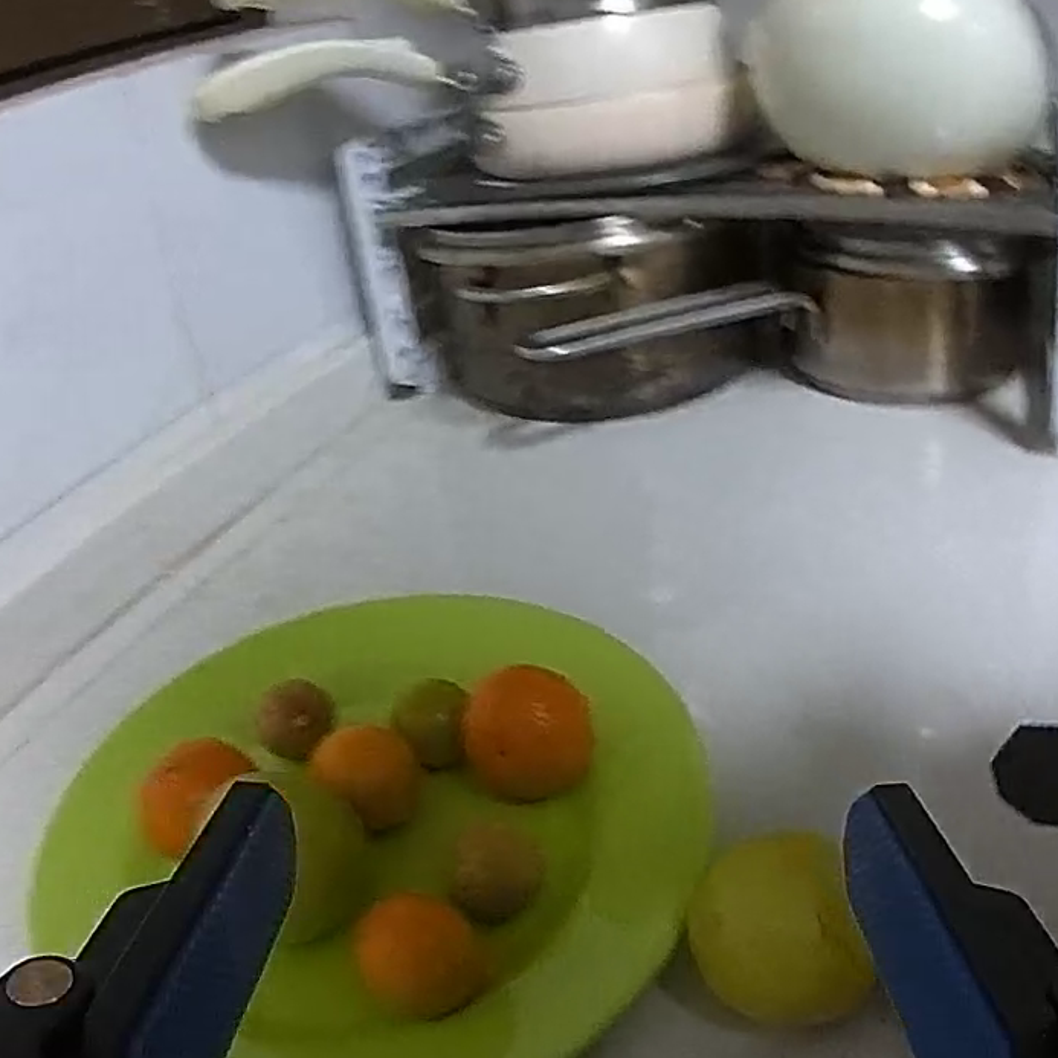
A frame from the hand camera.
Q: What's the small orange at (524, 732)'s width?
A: about 39 millimeters
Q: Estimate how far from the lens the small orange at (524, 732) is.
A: about 272 millimeters
